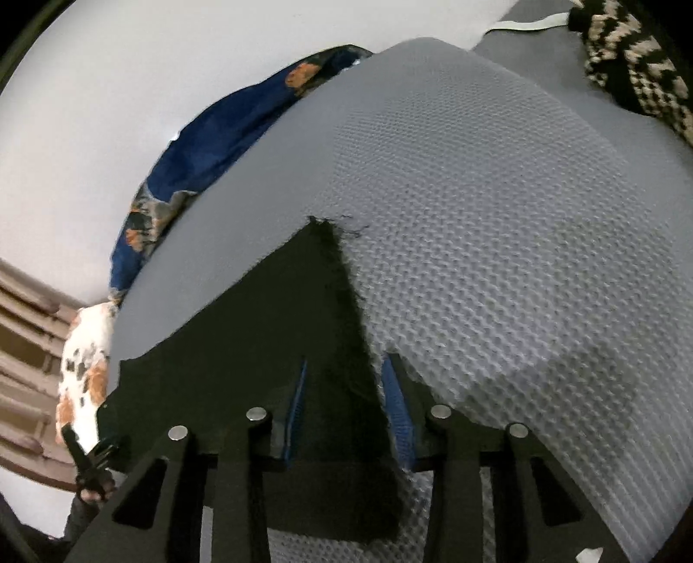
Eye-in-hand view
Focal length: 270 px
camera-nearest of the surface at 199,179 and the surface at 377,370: The surface at 377,370.
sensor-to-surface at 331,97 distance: 27.8 centimetres.
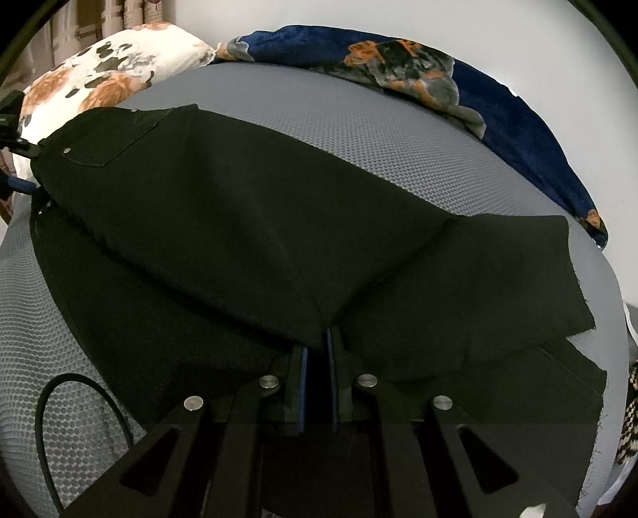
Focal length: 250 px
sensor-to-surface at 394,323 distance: 11.4 centimetres.
